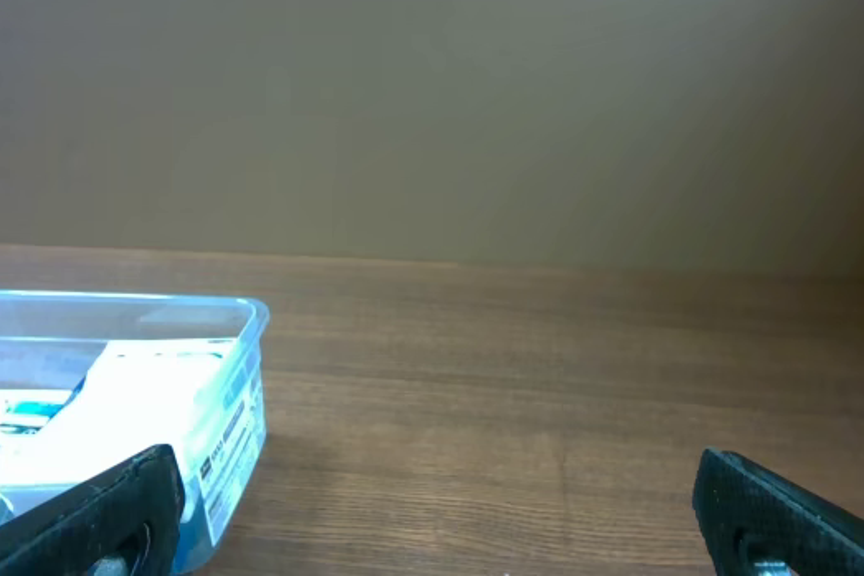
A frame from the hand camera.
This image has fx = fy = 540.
lateral correction for the container seen at <114, 387>: left
forward reach from fingertips to the container seen at <114, 387>: 6.4 inches
